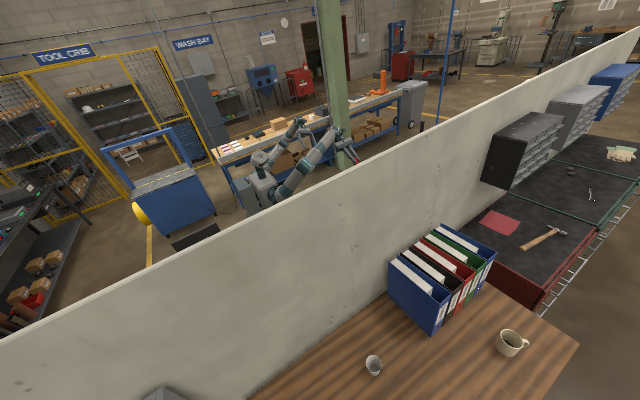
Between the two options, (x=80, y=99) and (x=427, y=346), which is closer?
(x=427, y=346)

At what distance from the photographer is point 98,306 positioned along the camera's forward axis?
0.54 meters

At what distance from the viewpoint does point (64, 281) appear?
3.11 meters

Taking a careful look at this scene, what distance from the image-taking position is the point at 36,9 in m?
5.12

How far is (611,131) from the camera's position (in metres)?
3.81

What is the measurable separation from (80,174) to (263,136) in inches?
207.86

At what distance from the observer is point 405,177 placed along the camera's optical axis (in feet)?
3.23

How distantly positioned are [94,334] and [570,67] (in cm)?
250.4

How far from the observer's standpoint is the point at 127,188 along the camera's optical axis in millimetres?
5122

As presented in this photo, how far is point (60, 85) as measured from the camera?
5780mm

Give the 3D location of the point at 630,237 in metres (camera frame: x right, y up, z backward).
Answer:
(3.076, -0.372, -2.298)

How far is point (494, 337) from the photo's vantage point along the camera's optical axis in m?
1.10

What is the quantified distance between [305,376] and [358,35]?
1105.5cm

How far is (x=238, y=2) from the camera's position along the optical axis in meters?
6.92

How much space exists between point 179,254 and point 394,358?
1.06 meters

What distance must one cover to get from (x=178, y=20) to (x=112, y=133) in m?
3.69

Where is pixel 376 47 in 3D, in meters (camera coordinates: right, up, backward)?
(2.452, 6.618, -10.064)

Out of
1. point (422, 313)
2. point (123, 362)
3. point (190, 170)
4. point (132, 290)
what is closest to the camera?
point (132, 290)

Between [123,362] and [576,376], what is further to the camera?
[576,376]

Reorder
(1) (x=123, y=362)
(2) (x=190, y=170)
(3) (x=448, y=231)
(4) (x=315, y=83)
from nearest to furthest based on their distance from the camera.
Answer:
(1) (x=123, y=362), (3) (x=448, y=231), (2) (x=190, y=170), (4) (x=315, y=83)

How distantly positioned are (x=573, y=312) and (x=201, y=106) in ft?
20.49

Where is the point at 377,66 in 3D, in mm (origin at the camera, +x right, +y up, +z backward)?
(2608, 6055, -10519)

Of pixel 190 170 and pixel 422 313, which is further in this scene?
pixel 190 170
